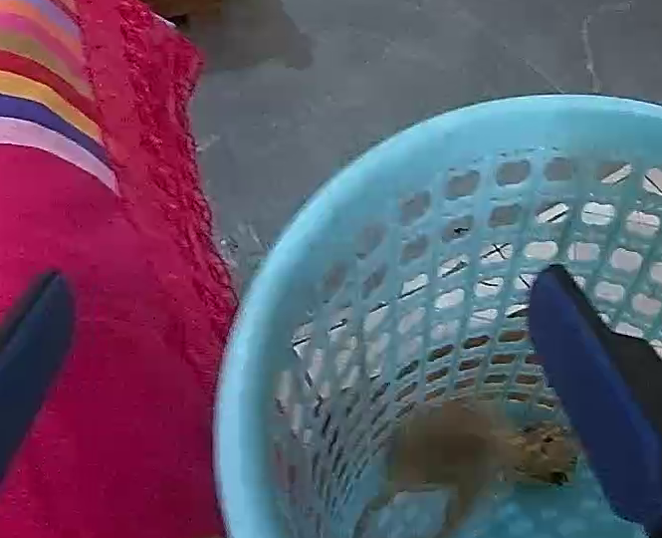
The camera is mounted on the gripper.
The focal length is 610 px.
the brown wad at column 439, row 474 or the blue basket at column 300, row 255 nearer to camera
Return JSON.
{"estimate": "blue basket"}
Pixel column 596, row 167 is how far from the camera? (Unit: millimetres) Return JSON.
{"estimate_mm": 240}
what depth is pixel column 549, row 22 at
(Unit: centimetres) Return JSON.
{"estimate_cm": 112.5}
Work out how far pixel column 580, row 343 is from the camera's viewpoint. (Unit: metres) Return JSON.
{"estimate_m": 0.095}
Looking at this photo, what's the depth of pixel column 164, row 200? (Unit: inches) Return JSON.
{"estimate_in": 12.5}
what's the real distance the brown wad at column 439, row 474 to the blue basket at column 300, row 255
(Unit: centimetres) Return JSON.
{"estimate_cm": 22.4}
